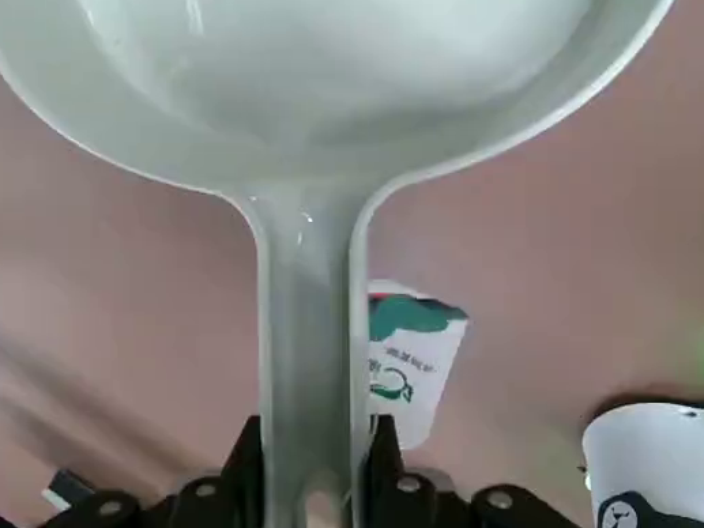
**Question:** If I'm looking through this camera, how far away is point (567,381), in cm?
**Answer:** 52.7 centimetres or so.

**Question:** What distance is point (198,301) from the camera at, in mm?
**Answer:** I'd estimate 660 millimetres.

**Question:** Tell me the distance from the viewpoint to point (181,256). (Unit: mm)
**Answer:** Point (181,256) sits about 622 millimetres away.

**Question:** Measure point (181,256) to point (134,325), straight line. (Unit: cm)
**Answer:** The distance is about 19.1 centimetres.

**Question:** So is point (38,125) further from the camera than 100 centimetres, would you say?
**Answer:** No

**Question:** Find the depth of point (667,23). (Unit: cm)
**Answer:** Around 32.5 centimetres.

